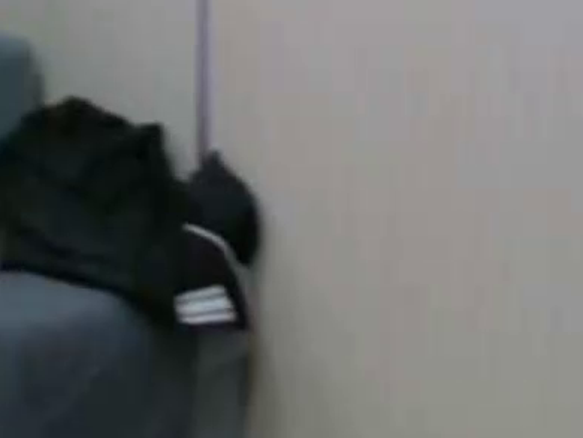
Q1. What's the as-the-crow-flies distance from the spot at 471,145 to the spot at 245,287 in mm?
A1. 400 millimetres

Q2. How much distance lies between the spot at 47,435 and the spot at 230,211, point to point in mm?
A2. 393 millimetres

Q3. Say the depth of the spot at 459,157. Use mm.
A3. 921 millimetres

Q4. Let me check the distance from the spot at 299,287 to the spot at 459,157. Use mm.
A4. 286 millimetres

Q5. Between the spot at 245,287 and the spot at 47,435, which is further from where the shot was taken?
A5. the spot at 245,287

